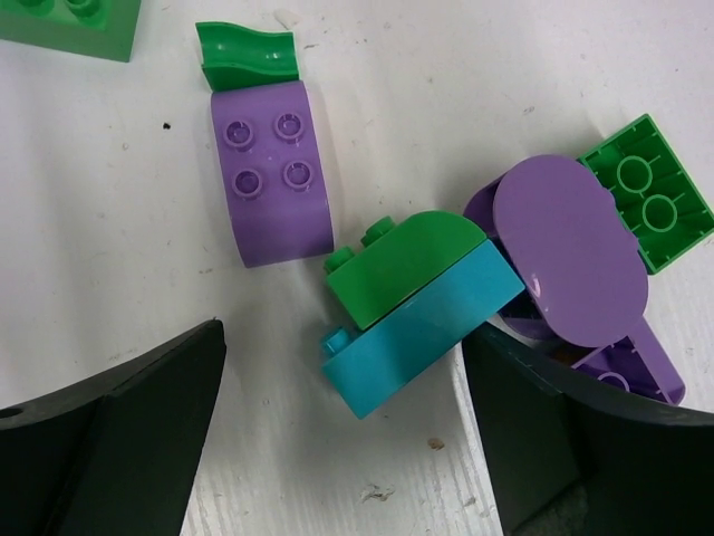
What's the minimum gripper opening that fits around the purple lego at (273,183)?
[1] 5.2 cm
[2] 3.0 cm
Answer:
2
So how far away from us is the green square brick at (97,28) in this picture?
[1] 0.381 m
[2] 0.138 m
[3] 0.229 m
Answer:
2
